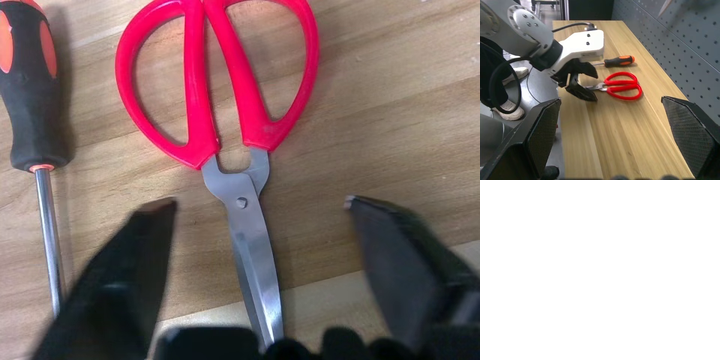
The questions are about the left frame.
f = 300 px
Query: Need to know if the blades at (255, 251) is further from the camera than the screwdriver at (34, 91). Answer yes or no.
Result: no
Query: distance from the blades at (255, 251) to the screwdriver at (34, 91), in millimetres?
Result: about 119 mm
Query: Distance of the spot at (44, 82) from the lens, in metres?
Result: about 0.132 m
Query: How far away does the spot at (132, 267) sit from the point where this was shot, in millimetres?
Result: about 67 mm
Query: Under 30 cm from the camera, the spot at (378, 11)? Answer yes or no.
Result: yes
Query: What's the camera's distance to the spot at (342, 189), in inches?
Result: about 4.3 in
